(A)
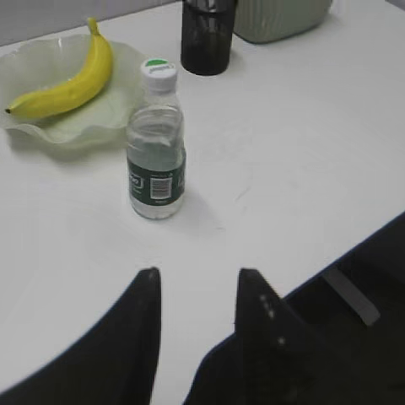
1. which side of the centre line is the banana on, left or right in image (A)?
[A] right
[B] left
[B]
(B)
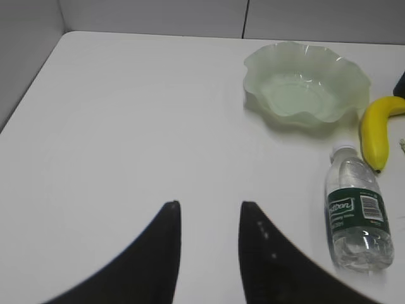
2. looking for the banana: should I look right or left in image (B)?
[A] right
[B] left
[A]
